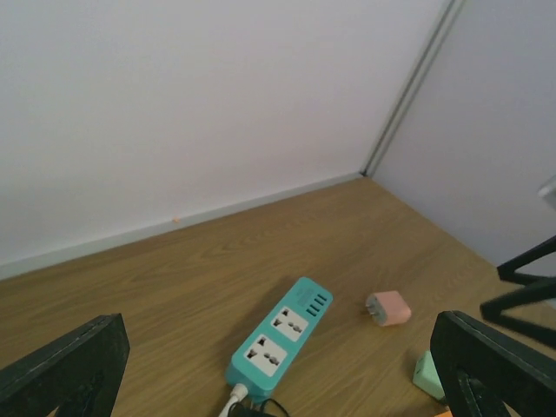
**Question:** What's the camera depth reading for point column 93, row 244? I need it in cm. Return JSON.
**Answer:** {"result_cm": 42.6}

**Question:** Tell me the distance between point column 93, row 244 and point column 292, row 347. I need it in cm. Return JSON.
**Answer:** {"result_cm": 27.6}

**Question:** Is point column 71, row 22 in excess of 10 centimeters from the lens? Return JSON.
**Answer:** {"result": true}

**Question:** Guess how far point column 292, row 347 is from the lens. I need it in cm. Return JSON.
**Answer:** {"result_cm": 35.1}

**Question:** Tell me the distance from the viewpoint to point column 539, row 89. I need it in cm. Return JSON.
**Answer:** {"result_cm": 59.6}

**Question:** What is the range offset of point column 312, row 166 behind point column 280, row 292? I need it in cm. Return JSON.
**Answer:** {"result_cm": 24.6}

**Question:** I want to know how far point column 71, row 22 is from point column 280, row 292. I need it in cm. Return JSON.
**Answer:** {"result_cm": 35.7}

